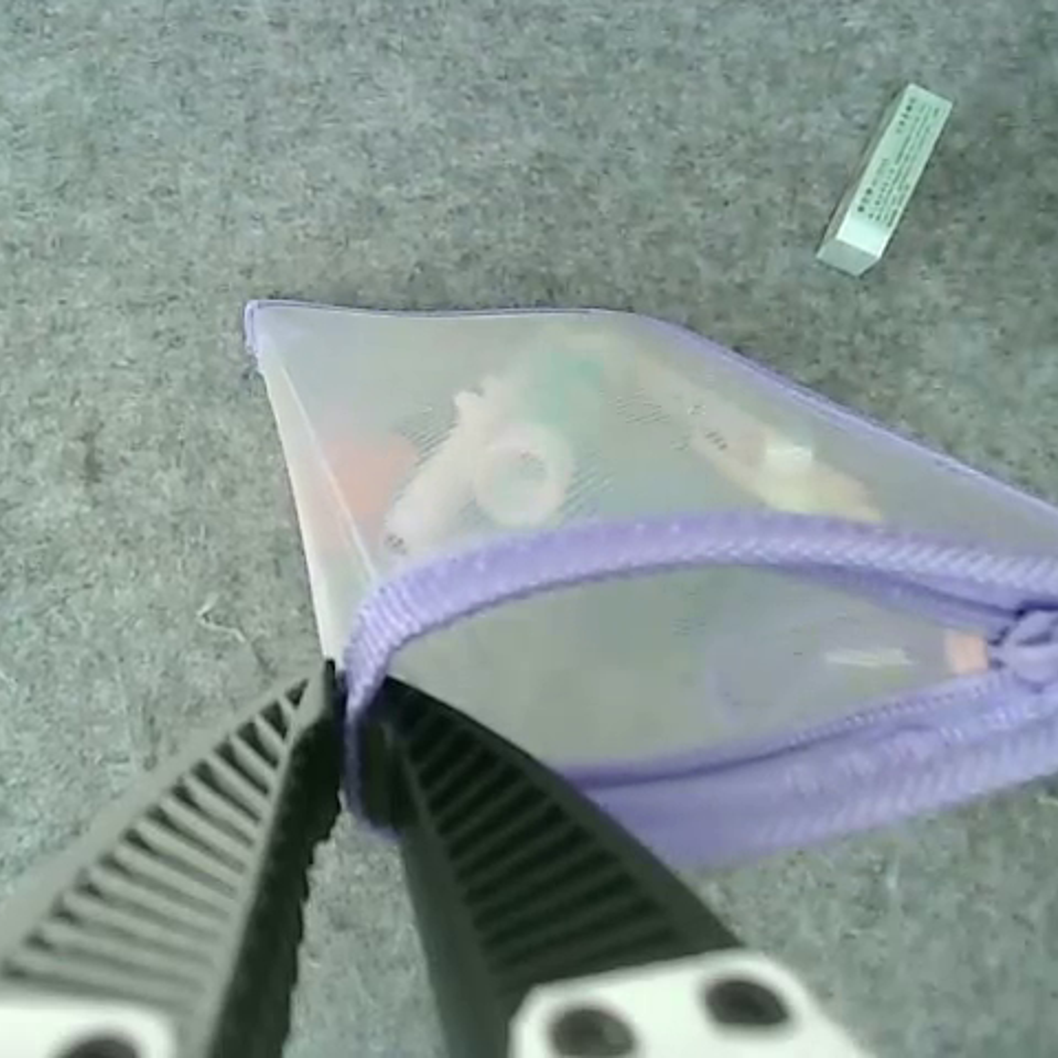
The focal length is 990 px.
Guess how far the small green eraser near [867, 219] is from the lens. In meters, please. 0.322 m.
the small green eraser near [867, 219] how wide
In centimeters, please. 1.9 cm.
